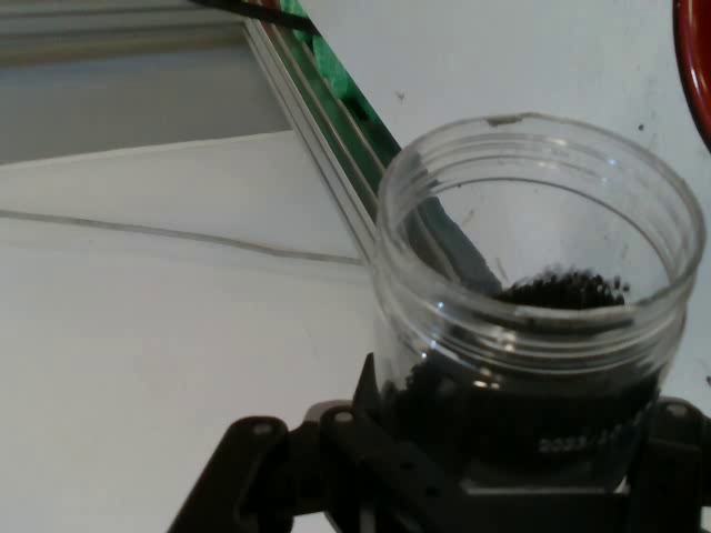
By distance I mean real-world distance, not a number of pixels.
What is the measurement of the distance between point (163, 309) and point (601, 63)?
48.5 cm

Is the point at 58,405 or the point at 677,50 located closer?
the point at 677,50

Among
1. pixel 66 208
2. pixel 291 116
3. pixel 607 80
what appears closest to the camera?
pixel 607 80

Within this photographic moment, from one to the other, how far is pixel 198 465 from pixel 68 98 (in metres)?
0.56

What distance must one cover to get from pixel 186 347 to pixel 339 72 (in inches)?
14.89

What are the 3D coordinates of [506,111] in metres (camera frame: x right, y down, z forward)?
(0.093, -0.096, 0.418)

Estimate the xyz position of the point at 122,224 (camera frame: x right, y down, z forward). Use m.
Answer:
(-0.257, -0.046, 0.747)

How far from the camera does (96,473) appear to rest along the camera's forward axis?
0.55 m

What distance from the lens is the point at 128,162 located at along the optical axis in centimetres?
82.2

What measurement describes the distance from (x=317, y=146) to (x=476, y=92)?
1.296 feet

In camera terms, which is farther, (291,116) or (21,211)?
(291,116)

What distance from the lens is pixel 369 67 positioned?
598mm

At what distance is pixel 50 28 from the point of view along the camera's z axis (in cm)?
94.2

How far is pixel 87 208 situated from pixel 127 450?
31.1 cm

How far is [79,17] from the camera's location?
37.82 inches

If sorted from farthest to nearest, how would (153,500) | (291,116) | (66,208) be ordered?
(291,116)
(66,208)
(153,500)

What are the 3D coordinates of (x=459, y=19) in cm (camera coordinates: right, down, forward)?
(6.9, -16.3, 44.7)

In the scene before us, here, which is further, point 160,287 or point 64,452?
point 160,287

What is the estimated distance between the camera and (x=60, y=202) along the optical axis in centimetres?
76.0

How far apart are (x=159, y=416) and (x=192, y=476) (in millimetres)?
66

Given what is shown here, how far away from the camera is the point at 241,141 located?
880 mm

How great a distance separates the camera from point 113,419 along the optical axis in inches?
23.11

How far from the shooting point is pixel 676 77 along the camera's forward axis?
29.5 centimetres
